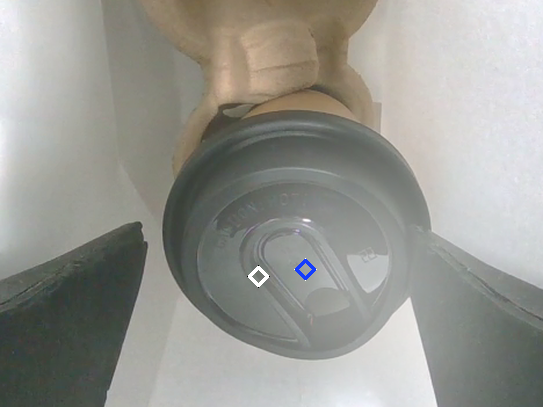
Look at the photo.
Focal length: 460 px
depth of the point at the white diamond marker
12.8cm

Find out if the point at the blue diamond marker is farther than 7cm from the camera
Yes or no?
yes

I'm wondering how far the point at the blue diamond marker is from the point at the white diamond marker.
1.3cm

